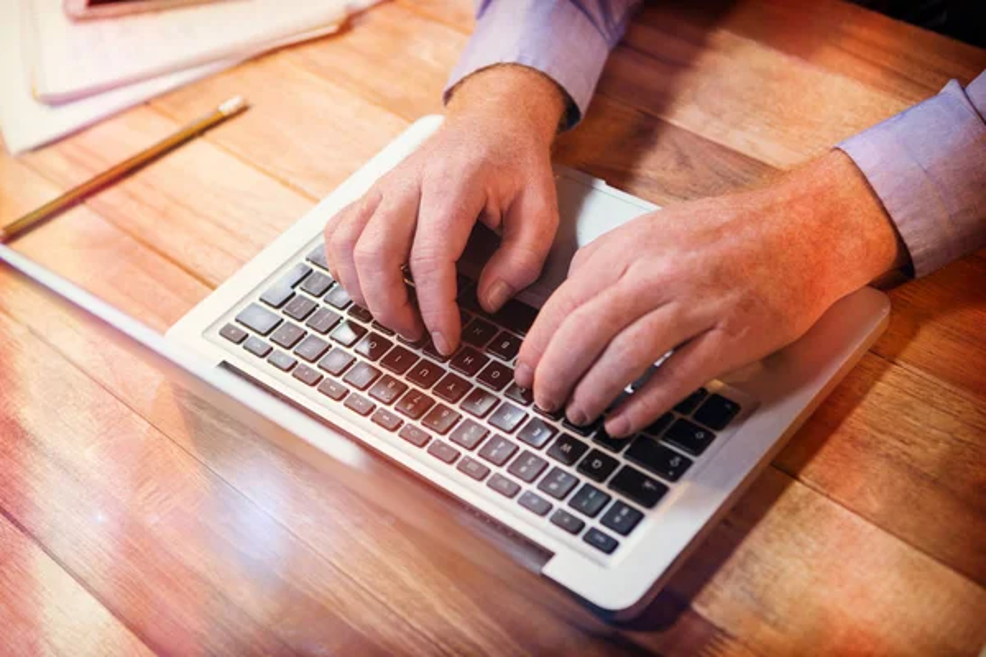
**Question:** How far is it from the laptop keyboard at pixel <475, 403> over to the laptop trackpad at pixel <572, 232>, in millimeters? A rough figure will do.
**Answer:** The segment joining the laptop keyboard at pixel <475, 403> and the laptop trackpad at pixel <572, 232> has a length of 138 mm.

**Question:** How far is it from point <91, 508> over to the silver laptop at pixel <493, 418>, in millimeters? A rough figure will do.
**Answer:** The segment joining point <91, 508> and the silver laptop at pixel <493, 418> has a length of 227 mm.

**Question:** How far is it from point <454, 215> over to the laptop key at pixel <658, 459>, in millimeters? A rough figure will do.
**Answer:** The segment joining point <454, 215> and the laptop key at pixel <658, 459> has a length of 186 mm.

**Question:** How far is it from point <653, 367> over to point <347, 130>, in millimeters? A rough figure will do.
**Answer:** The segment joining point <653, 367> and point <347, 130> has a length of 333 mm.

